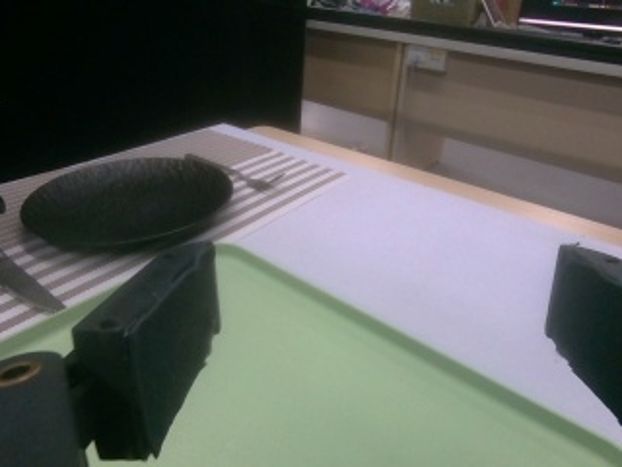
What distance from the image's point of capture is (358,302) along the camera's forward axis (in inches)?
14.18

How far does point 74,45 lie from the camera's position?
672 mm

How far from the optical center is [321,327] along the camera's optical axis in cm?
33.1

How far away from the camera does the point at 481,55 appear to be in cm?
149.8

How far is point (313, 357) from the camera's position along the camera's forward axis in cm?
30.6

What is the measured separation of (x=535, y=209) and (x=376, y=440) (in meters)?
0.480

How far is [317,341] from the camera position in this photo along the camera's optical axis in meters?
0.319

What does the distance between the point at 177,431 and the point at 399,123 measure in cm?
169.4

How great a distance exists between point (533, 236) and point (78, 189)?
1.696 feet

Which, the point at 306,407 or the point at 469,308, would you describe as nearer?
the point at 306,407

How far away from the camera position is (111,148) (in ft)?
2.494

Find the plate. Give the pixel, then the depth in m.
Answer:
[125,199], 0.495 m

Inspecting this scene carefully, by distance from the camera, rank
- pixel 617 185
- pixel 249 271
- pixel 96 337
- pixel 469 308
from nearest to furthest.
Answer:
pixel 96 337 < pixel 469 308 < pixel 249 271 < pixel 617 185

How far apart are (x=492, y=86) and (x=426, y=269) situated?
1384 millimetres

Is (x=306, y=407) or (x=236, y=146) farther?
(x=236, y=146)

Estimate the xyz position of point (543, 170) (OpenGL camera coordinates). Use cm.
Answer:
(91.7, 24.9, -159.5)

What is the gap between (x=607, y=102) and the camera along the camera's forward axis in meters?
1.357

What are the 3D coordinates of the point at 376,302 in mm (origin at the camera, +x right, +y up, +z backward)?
(57, -59, -361)
